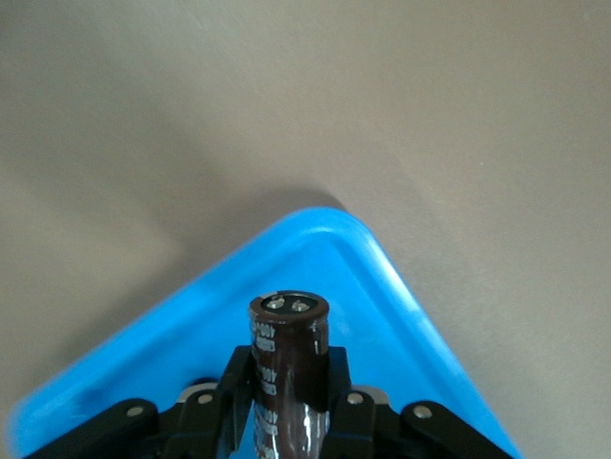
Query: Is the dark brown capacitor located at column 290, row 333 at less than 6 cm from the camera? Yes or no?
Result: No.
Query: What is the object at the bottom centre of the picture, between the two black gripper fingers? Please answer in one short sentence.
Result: It is a dark brown cylindrical capacitor with pale printed lettering.
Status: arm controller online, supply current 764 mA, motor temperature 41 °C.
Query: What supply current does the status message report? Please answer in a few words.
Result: 764 mA
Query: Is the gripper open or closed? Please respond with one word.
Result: Closed
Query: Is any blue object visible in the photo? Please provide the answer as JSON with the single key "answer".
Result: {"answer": "yes"}
